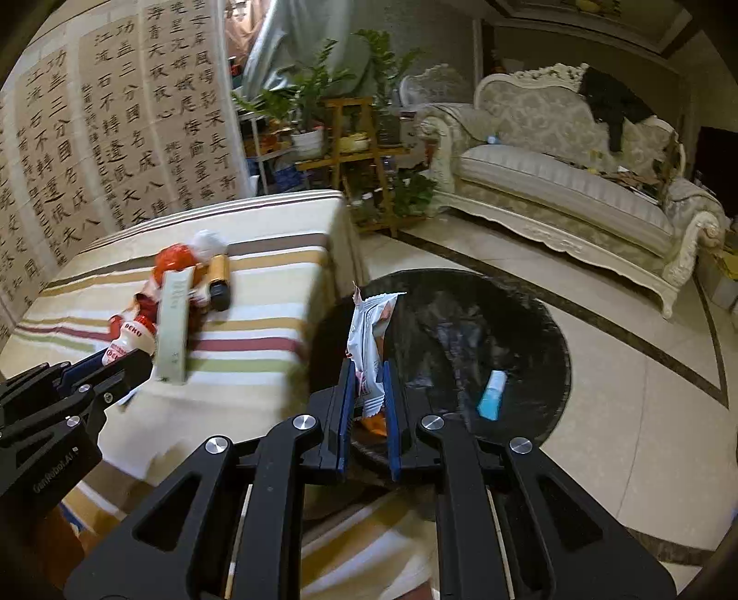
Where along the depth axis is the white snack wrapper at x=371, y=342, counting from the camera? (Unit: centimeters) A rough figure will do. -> Approx. 12 centimeters
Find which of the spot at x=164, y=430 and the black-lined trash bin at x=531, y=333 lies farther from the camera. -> The black-lined trash bin at x=531, y=333
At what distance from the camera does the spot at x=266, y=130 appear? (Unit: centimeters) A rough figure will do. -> Approx. 136 centimeters
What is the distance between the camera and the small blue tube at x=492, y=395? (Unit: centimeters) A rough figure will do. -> Approx. 29 centimeters
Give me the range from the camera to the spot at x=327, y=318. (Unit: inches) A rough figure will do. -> Approx. 12 inches
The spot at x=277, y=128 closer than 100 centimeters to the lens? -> No
